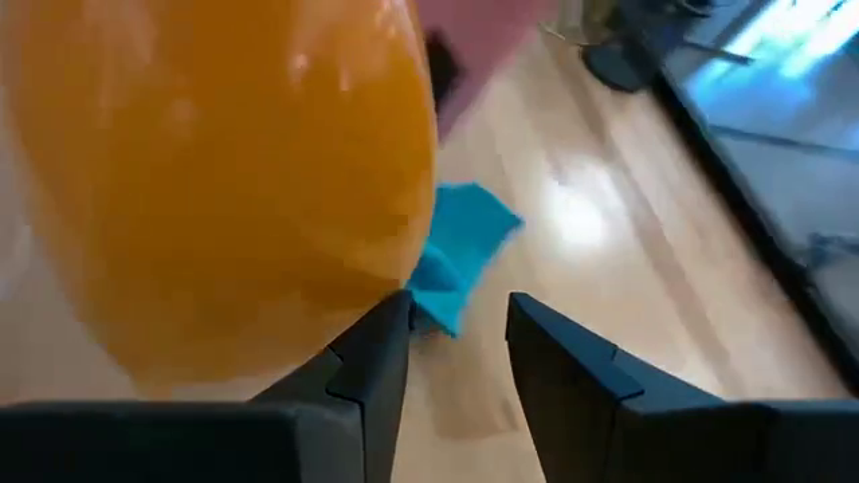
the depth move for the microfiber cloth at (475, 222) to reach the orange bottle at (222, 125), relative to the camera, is closer
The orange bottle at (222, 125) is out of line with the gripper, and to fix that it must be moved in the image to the right.
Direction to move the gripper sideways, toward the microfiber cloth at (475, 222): right.
